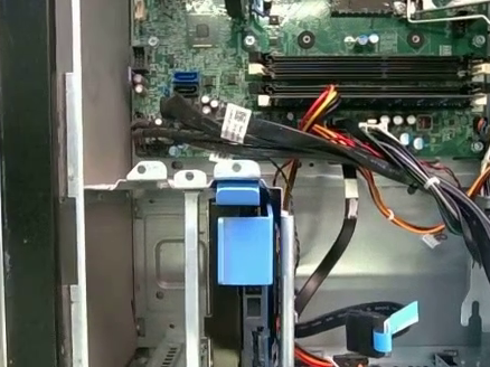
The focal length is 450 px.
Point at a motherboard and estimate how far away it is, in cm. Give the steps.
Position in the image: (253, 24)
Endpoints: (132, 47), (487, 47)
Size in pixels = 487 − 132 = 355 px
Actual size ≈ 24.1 cm
Depth = focal length × actual size / size in pixels = 450 × 24.1 / 355 = 30.5 cm
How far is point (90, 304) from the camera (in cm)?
22.5
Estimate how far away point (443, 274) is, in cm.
32.8
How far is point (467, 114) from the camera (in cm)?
30.5
